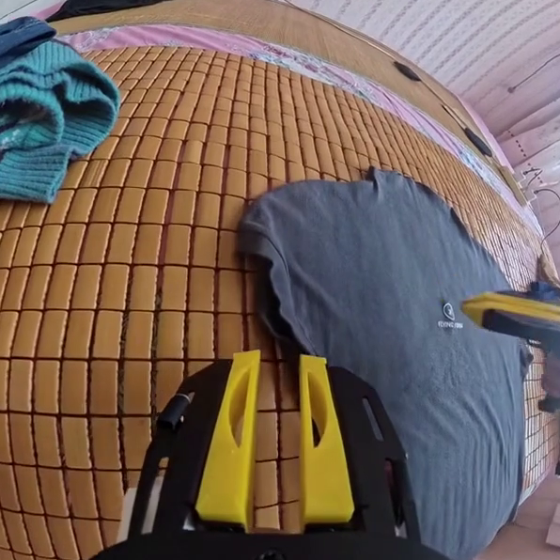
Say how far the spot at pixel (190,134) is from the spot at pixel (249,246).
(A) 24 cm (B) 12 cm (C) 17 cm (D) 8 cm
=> C
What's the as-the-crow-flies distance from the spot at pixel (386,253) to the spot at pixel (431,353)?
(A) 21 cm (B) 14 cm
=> B
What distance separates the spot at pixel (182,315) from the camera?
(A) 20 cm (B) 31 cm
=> A
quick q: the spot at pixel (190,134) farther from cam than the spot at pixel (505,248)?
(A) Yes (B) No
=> B
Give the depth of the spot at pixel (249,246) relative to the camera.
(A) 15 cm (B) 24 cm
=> B
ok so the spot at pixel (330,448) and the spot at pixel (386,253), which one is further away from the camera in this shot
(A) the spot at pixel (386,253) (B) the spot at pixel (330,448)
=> A
